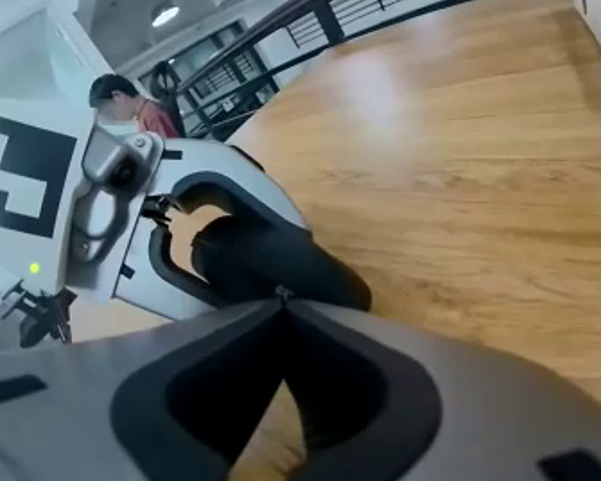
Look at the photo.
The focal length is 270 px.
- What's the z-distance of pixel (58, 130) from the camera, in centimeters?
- 9.5 centimeters, roughly.
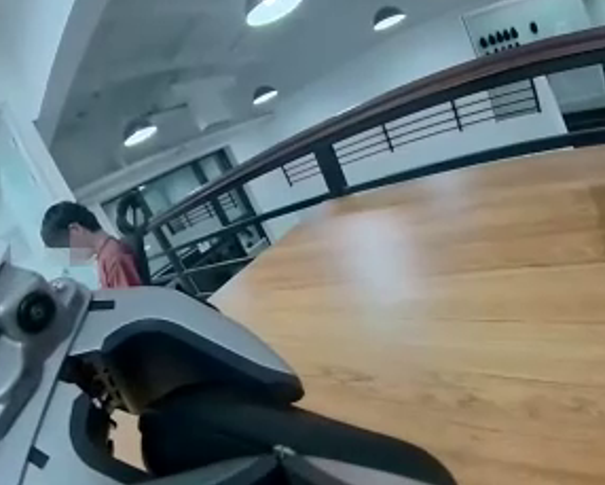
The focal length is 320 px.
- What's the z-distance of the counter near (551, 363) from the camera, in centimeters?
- 19.1 centimeters, roughly.
